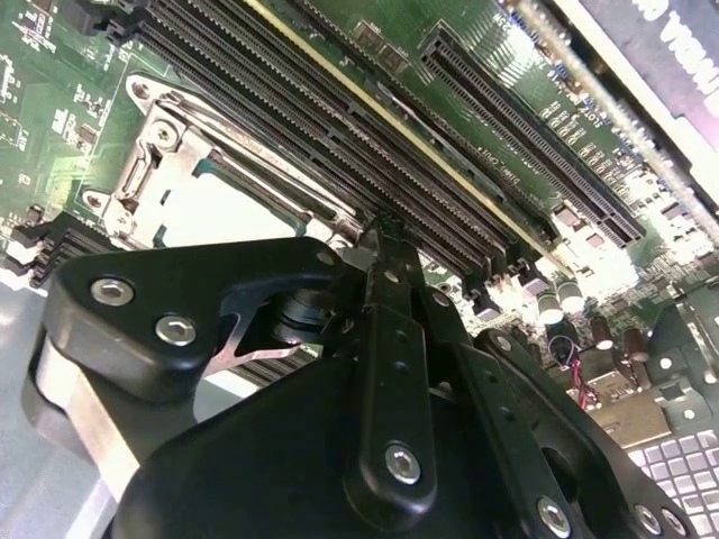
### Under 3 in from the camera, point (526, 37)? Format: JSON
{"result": false}

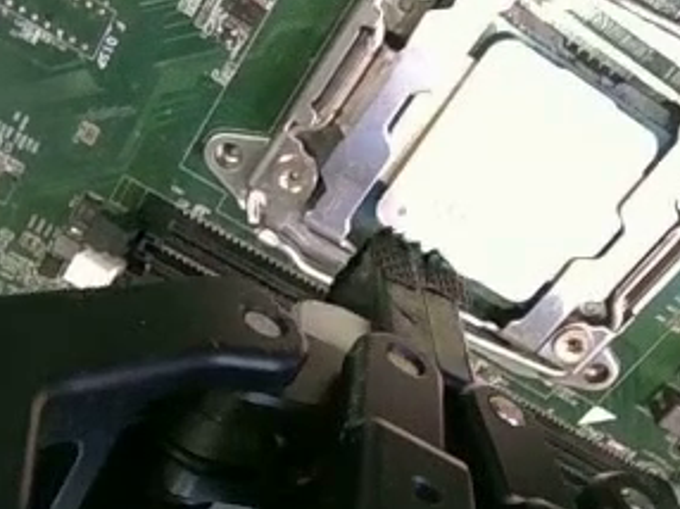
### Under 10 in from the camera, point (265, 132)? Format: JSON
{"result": true}

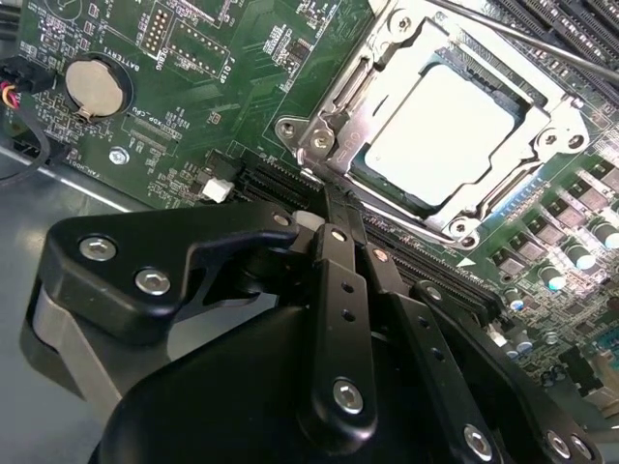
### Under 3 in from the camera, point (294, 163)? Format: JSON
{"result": false}

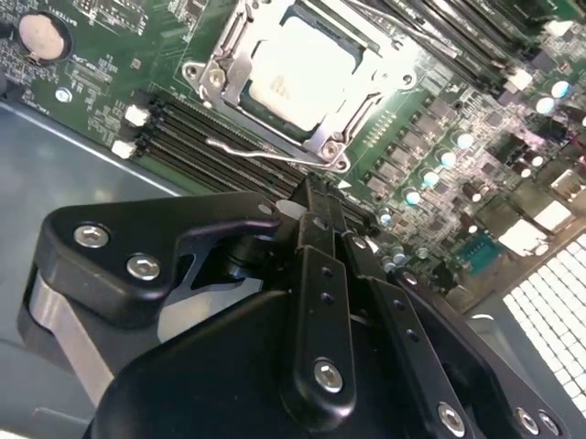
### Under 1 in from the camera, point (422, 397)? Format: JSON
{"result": false}

